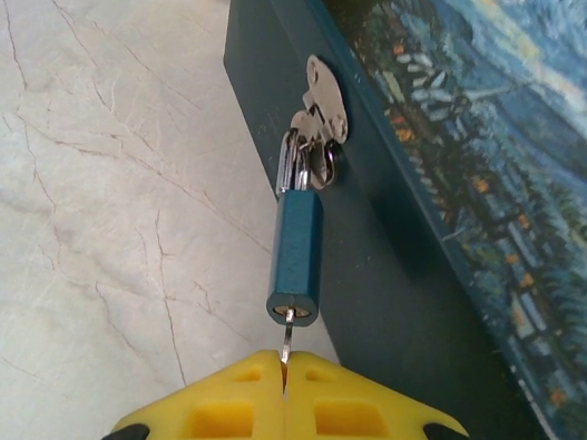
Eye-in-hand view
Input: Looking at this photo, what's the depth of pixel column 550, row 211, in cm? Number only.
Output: 8.7
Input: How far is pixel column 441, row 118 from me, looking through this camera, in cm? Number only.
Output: 9.2
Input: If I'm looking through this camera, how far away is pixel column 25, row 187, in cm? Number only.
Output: 13.8
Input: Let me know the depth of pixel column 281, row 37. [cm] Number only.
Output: 12.3
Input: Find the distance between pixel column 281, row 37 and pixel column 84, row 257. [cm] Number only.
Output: 8.9
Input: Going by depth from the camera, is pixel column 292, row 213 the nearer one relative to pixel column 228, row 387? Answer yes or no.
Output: No
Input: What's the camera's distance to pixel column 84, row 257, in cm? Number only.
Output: 13.3
